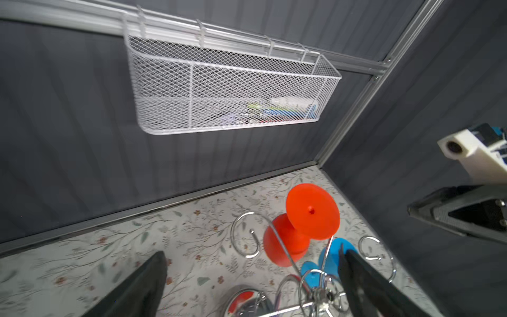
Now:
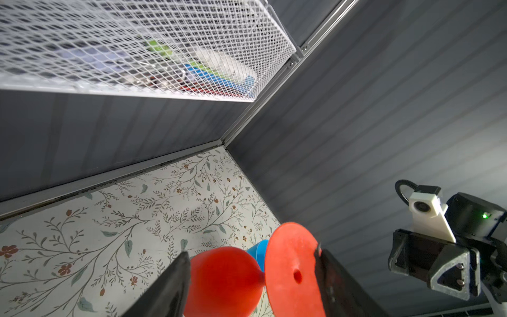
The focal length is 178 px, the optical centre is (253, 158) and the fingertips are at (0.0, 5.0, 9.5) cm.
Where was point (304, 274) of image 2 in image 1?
[315, 213]
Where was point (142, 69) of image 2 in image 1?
[242, 117]
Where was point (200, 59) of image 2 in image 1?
[274, 104]
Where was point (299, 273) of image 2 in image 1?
[313, 210]
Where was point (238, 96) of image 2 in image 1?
[299, 119]
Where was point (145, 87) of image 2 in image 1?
[243, 124]
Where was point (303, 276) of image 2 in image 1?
[315, 212]
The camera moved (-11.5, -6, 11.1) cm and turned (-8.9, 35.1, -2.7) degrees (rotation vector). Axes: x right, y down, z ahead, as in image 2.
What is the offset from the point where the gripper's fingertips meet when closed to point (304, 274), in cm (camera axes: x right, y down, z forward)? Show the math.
Same point in image 1: (315, 213)
Lens distortion: small
With the camera's turn undone = (315, 213) rotated by (8.9, -35.1, 2.7) degrees = (200, 183)
Shift in x = 200 − 304 = -104 px
Pixels from centre = 200 − 253 = -53 px
Depth = (focal length × move right − pixels from centre × move ahead) / shift = (178 × (-11.5) − (-53) × 11.1) / (-104) = (-2047 − (-588.3)) / (-104) = -1458.7 / (-104) = 14.0 cm
Right of the camera ≈ 4.0 cm
Down from the camera ≈ 8.6 cm
Offset = (right, down, depth) − fingertips = (4.0, 8.6, 14.0) − (0.0, 5.0, 9.5) = (4.0, 3.6, 4.5) cm
Would the fingertips close on that exact spot? no
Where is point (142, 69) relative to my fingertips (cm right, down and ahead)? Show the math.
Same point in image 1: (242, 117)
Lens distortion: small
With the camera's turn undone = (242, 117) rotated by (8.9, -35.1, 2.7) degrees = (109, 65)
Shift in x = 109 − 142 = -33 px
Pixels from centre = 109 − 253 = -144 px
Depth = (focal length × move right − pixels from centre × move ahead) / shift = (178 × (-11.5) − (-144) × 11.1) / (-33) = (-2047 − (-1598.4)) / (-33) = -448.6 / (-33) = 13.6 cm
Right of the camera ≈ -8.5 cm
Down from the camera ≈ -6.4 cm
Offset = (right, down, depth) − fingertips = (-8.5, -6.4, 13.6) − (0.0, 5.0, 9.5) = (-8.5, -11.4, 4.1) cm
Would the fingertips close on that exact spot? no
